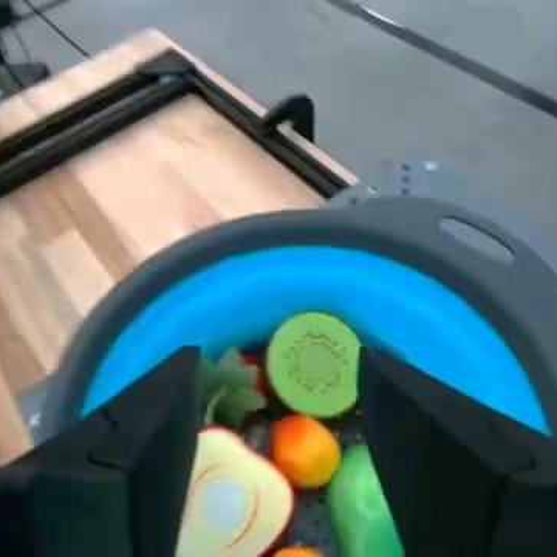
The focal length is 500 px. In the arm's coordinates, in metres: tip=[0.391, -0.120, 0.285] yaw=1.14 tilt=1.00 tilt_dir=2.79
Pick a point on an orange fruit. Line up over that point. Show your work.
Orange fruit: pixel (305, 443)
Spot straight below the gripper: (300, 511)
Offset right in the picture ~ 0.005 m
Offset up in the picture ~ 0.025 m
Picture right, in the arm's axes = (cos(yaw), sin(yaw)) = (cos(1.14), sin(1.14)) = (0.418, 0.909)
Picture up, in the arm's axes = (-sin(yaw), cos(yaw)) = (-0.909, 0.418)
Move = offset right * picture right + offset up * picture up = 0.005 * (0.418, 0.909) + 0.025 * (-0.909, 0.418) = (-0.021, 0.015) m
Goal = tip + move = (0.391, -0.120) + (-0.021, 0.015) = (0.370, -0.105) m
Distance to move = sqrt((-0.021)**2 + 0.015**2) = 0.026 m
Lined up before moving (within 0.02 m)? 0.026 >= 0.02, so no
